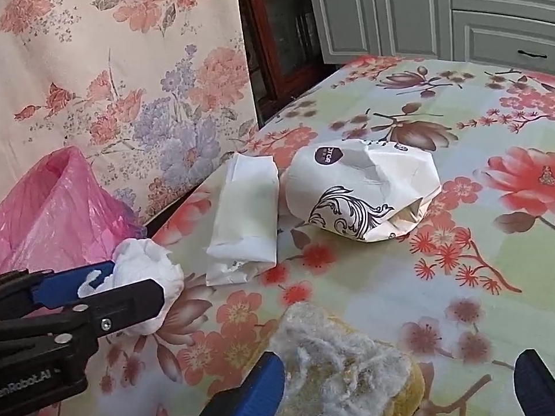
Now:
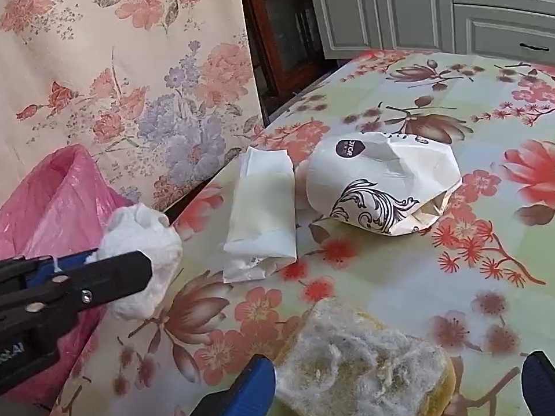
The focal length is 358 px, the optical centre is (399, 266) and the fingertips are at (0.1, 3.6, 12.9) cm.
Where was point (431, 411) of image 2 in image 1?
out of view
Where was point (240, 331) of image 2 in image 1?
[221, 332]
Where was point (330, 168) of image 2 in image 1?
[309, 175]
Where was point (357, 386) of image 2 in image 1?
[323, 389]
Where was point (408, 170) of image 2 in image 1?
[384, 177]
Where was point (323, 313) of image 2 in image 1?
[295, 317]
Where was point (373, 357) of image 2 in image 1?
[340, 361]
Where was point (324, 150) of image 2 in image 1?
[304, 157]
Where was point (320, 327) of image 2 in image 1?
[291, 330]
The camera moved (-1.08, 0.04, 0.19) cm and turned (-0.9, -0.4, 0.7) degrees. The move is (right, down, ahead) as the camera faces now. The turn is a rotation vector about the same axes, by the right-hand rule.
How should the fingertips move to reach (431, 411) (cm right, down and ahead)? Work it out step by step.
Match in image 1: out of view, so can't triangulate
Depth ≈ 11.8 cm
Right of the camera ≈ 1.1 cm
Down from the camera ≈ 5.1 cm
From the fingertips = (right, down, depth) − fingertips = (1.1, 5.1, 11.8) − (0.1, 3.6, 12.9) = (1.0, 1.5, -1.1) cm
If I closed now, would that point be between the fingertips? maybe
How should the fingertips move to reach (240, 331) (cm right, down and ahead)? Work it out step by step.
Match in image 1: (221, 332)
Lens distortion: too large to triangulate
Depth ≈ 17.5 cm
Right of the camera ≈ -8.4 cm
Down from the camera ≈ 3.4 cm
From the fingertips = (right, down, depth) − fingertips = (-8.4, 3.4, 17.5) − (0.1, 3.6, 12.9) = (-8.5, -0.2, 4.6) cm
If I closed now, would that point be between the fingertips? no
